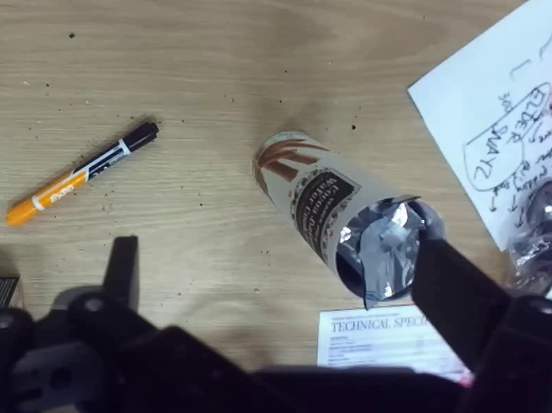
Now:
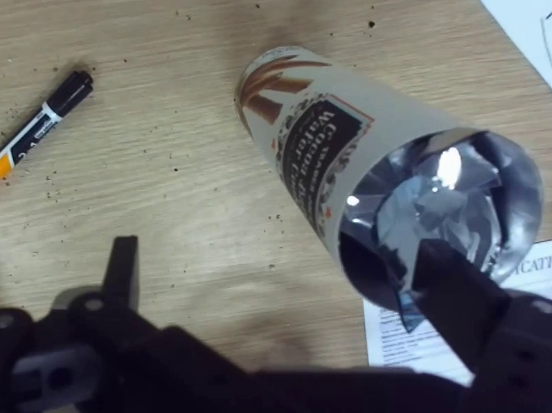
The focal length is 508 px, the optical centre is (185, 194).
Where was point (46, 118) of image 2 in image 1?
[120, 151]
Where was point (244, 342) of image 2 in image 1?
[224, 348]
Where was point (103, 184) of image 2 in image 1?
[146, 206]
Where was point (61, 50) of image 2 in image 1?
[140, 106]
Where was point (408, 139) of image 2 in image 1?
[380, 198]
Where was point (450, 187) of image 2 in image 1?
[399, 227]
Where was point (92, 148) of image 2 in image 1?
[144, 178]
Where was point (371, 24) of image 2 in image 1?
[353, 127]
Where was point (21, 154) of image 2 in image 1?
[94, 173]
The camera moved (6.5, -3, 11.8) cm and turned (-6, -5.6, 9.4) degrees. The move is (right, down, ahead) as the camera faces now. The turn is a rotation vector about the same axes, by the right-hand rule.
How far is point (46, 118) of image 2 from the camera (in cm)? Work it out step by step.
Same point in image 1: (120, 151)
Lens distortion: small
With the camera's turn undone = (120, 151) rotated by (6, 5.6, -9.4) degrees = (159, 105)
Shift in x = 159 - 46 = 113 px
Pixels from centre = 159 - 185 = -26 px
Depth = (focal length × move right - pixels from centre × move ahead) / shift = (508 × 6.5 - (-26) × 11.8) / 113 = (3302 - (-306.8)) / 113 = 3608.8 / 113 = 31.9 cm
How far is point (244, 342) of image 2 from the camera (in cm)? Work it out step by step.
Same point in image 1: (224, 348)
Lens distortion: small
With the camera's turn undone = (224, 348) rotated by (6, 5.6, -9.4) degrees = (293, 281)
Shift in y = 281 - 342 = -61 px
Pixels from centre = 281 - 194 = 87 px
Depth = (focal length × move down - pixels from centre × move ahead) / shift = (508 × (-3) - 87 × 11.8) / (-61) = (-1524 - 1026.6) / (-61) = -2550.6 / (-61) = 41.8 cm
